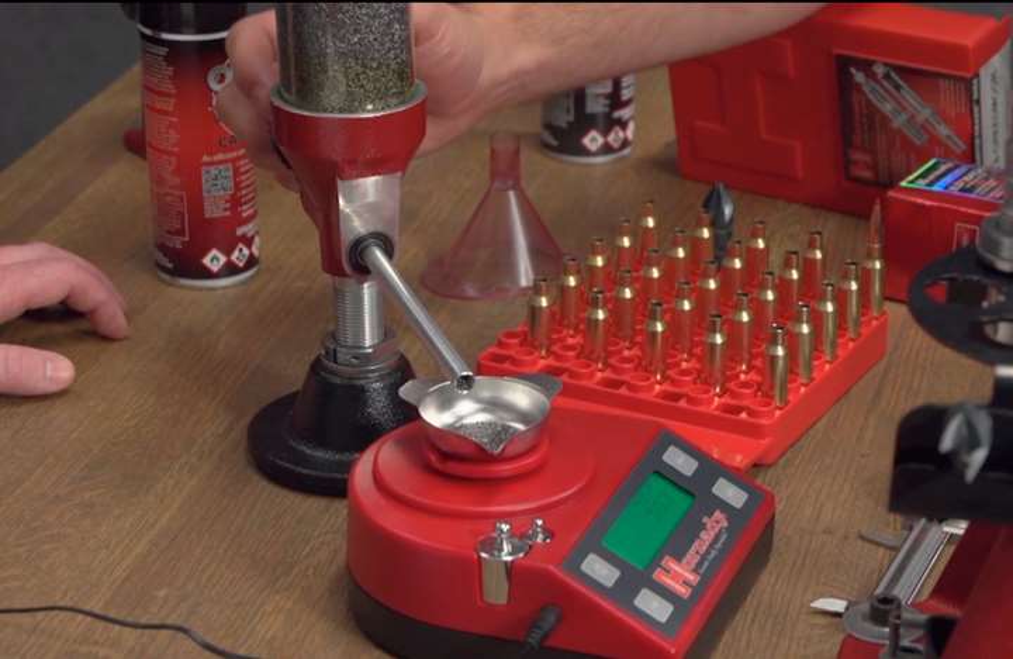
Question: distance from camera to the aerosol spray can at (590, 121)? No need to be exact. Tell me briefly.
Answer: Estimated at 1.7 m.

Question: Is the red cardboard box at (934, 217) nearer the camera than the metal handle rod at (418, 317), or is it the reverse? Tell me briefly.
Answer: Should be the metal handle rod.

Question: How far from the camera would you say the point at (242, 120) is? No need to be exact. Tell me briefly.
Answer: Approximately 1.4 m.

Question: nearer the camera? the point at (961, 293) or the red cartridge loading block at (706, 337)
Tell me briefly.
Answer: I'd say the point at (961, 293).

Question: How far off is the metal tool on bench at (892, 585) from whoever took this picture? No need to be exact. Tell me briefly.
Answer: 1.3 m or so.

